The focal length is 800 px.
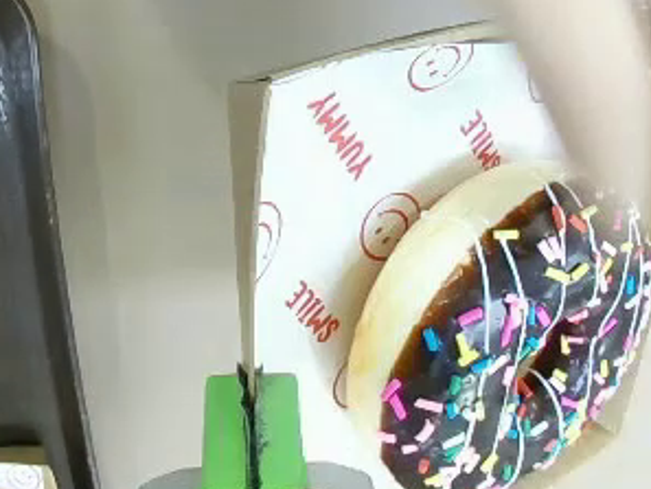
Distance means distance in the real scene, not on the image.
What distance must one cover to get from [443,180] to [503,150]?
17 millimetres

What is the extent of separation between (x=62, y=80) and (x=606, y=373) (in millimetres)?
254

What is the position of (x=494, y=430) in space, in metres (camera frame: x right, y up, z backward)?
(0.043, -0.047, -0.195)

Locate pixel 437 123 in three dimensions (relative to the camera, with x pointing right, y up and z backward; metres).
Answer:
(0.023, 0.025, -0.163)

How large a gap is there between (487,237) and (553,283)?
2.4 cm

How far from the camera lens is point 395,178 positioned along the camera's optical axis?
161 mm

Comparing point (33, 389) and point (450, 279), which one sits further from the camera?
point (33, 389)

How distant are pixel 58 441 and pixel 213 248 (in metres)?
0.132

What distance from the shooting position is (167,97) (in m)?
0.343

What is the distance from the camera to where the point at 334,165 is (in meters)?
0.153

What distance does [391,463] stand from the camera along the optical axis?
18.5 centimetres

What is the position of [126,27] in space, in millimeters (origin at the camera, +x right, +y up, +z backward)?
(-87, 95, -330)

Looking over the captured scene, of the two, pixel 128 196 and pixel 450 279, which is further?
pixel 128 196

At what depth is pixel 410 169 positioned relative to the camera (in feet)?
0.531

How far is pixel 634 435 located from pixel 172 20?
364 mm

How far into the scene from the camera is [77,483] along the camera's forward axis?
0.395m

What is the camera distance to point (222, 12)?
33.6cm

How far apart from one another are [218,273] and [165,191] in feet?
0.155

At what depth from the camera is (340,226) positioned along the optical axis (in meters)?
0.160

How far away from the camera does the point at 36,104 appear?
0.323m
